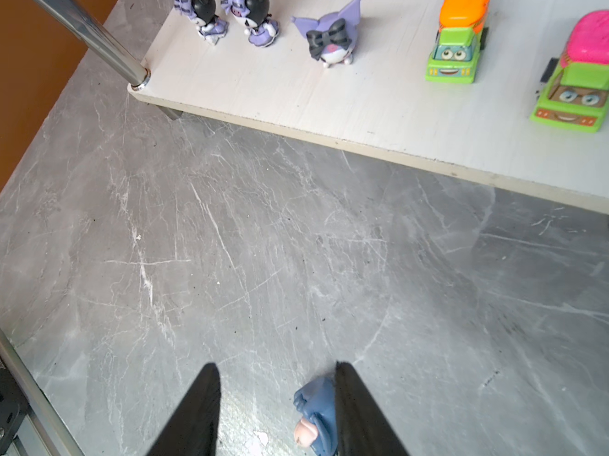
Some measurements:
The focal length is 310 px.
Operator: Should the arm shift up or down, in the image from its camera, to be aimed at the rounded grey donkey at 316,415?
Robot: Down.
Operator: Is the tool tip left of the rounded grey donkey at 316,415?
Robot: Yes.
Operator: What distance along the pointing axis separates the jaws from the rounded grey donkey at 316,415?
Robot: 7 centimetres.
